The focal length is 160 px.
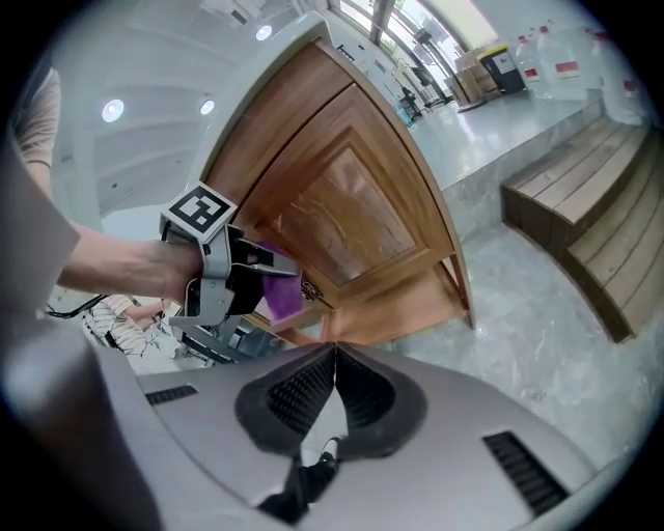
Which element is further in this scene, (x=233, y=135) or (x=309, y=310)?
(x=309, y=310)

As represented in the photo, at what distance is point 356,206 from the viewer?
216 millimetres

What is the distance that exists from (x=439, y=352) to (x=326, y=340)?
46.9cm

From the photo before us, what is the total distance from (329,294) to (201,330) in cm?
91.0

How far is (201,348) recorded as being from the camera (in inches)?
41.45

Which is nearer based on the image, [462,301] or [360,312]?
[462,301]

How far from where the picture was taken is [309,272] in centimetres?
30.1

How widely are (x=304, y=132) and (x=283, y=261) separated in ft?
0.567

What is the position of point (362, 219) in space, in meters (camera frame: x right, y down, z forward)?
(0.039, -0.071, 0.228)

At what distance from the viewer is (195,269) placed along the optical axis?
0.442ft

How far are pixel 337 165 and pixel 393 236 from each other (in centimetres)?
13.6

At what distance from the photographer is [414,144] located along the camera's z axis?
5.82 inches

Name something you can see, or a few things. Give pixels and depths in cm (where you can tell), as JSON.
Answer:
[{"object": "cloth", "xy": [278, 282], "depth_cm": 22.8}, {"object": "cabinet door", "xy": [354, 219], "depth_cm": 23.0}, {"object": "wooden pallet", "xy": [591, 223]}]

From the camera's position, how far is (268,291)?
0.222 metres

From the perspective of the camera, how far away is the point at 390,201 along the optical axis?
0.669ft

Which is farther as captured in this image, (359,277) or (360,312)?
(360,312)

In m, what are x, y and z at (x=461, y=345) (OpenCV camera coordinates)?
(0.426, 0.271, 0.420)

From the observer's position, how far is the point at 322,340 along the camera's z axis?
663 mm
